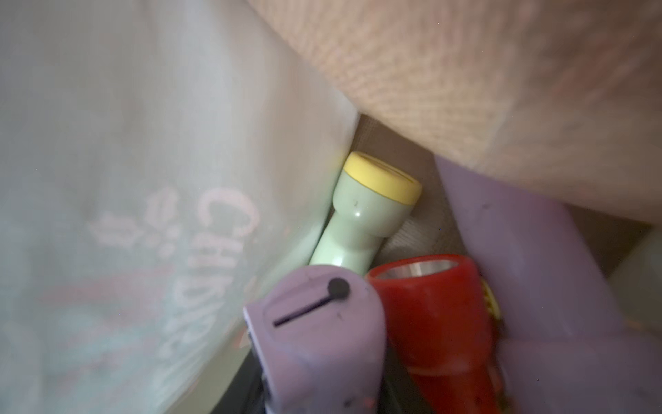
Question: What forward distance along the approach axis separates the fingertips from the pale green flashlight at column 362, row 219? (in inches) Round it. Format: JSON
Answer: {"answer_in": 2}

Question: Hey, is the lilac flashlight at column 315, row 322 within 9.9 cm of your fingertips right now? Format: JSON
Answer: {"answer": true}

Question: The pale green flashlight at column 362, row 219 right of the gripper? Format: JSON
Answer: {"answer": true}

